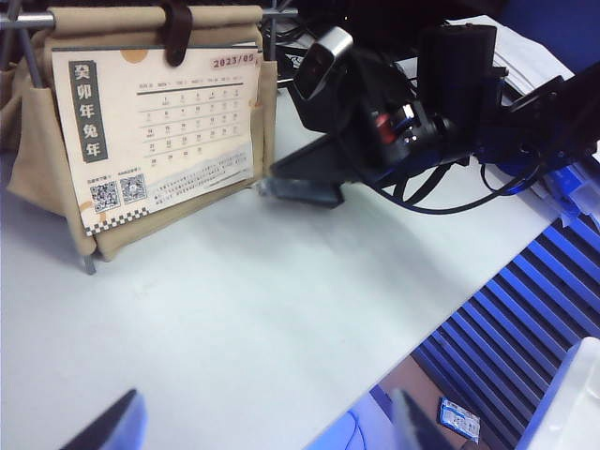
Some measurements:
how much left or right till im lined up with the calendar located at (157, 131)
Left: 3.9 in.
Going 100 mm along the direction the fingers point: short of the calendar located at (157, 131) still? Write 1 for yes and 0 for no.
1
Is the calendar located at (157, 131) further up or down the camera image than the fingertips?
Up.
